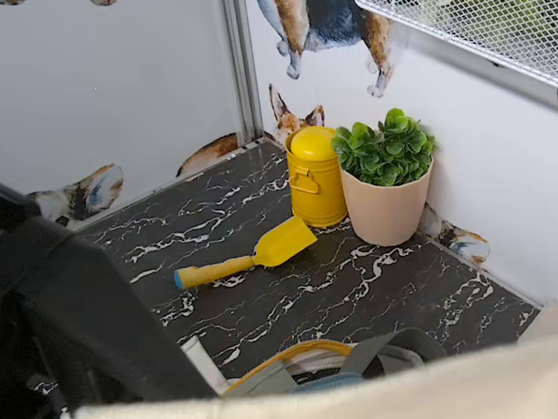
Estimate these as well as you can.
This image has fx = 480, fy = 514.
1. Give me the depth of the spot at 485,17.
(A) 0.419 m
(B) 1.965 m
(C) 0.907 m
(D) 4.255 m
A
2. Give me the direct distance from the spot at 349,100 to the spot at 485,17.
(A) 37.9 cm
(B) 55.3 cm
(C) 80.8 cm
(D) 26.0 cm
A
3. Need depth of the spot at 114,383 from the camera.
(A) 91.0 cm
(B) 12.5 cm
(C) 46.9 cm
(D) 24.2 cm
B
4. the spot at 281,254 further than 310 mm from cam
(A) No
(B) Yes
B
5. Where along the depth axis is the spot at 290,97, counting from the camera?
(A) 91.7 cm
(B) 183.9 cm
A
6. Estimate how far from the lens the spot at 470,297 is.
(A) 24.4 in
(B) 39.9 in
A
